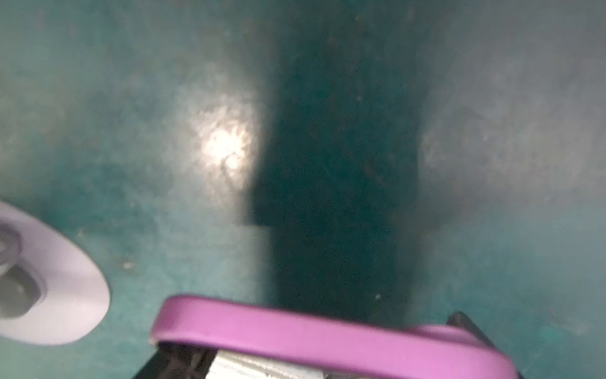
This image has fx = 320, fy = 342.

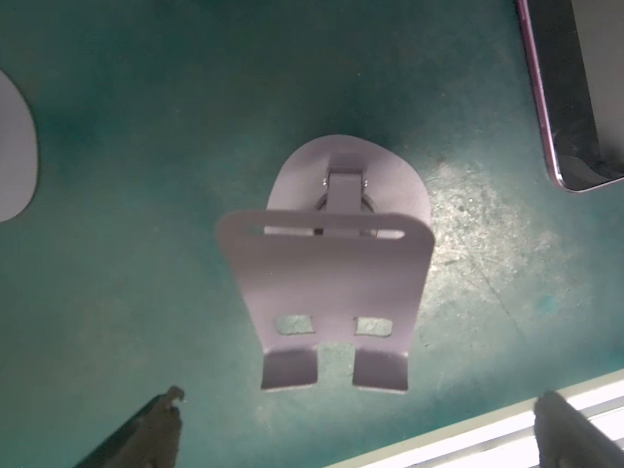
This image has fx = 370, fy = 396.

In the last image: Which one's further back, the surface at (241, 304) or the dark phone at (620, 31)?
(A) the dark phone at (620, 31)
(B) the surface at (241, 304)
(B) the surface at (241, 304)
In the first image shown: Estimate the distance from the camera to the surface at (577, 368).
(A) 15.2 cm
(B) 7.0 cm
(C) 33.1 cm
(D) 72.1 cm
(A) 15.2 cm
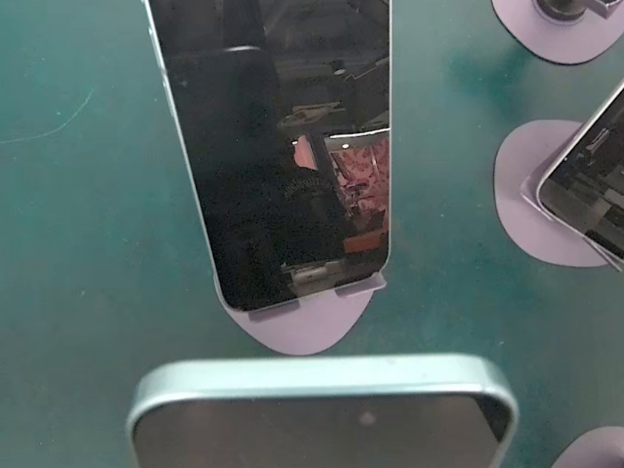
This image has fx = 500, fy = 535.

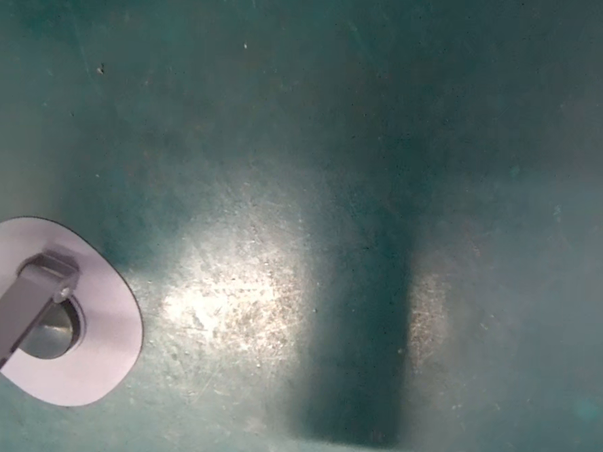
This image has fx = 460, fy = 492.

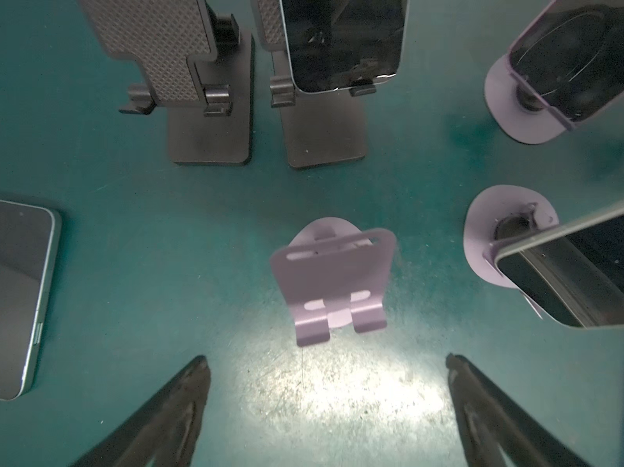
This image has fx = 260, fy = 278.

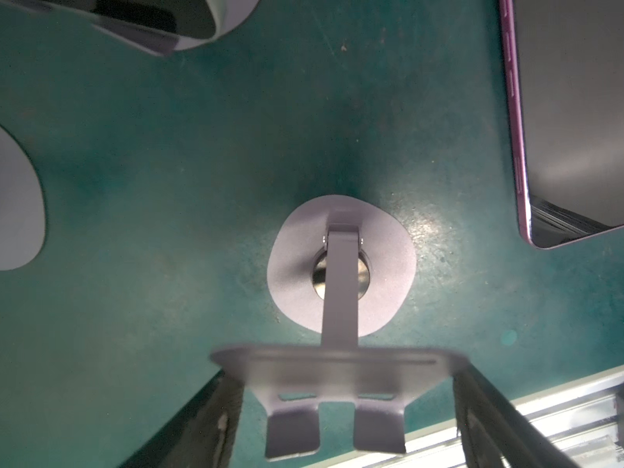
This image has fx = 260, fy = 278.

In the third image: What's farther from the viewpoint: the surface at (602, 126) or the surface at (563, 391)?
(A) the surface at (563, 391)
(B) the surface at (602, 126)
(A) the surface at (563, 391)
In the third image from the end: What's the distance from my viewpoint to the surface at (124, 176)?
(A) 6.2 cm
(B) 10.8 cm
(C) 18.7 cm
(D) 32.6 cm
(C) 18.7 cm
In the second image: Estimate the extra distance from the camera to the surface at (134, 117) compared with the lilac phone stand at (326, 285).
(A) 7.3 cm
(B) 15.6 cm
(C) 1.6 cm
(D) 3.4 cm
(A) 7.3 cm
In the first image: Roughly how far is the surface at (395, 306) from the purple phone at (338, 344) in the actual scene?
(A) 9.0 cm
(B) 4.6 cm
(A) 9.0 cm
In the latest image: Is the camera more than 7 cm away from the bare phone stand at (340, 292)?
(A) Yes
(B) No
(A) Yes
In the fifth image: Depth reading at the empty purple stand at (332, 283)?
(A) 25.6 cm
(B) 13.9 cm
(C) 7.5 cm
(B) 13.9 cm
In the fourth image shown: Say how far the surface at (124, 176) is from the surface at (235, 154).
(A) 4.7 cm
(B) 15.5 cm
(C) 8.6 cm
(A) 4.7 cm
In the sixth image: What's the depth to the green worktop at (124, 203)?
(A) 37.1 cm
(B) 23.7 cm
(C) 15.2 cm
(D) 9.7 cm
(C) 15.2 cm
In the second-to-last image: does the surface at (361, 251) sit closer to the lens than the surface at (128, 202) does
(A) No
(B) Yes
(B) Yes
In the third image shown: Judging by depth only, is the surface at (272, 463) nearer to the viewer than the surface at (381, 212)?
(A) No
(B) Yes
(B) Yes
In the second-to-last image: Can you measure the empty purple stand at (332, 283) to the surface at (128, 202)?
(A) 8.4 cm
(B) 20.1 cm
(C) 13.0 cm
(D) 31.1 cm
(B) 20.1 cm
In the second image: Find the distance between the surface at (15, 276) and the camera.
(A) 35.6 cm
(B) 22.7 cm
(B) 22.7 cm
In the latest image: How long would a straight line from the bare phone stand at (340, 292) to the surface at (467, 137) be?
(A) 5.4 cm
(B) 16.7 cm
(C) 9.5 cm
(C) 9.5 cm
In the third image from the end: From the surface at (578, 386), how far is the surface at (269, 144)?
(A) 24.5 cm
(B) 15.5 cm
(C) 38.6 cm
(B) 15.5 cm
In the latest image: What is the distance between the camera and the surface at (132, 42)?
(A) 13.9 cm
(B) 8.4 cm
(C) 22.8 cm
(B) 8.4 cm
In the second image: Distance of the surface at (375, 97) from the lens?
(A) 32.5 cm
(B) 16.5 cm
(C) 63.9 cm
(B) 16.5 cm
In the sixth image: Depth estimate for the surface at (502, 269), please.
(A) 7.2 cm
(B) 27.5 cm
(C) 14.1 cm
(C) 14.1 cm
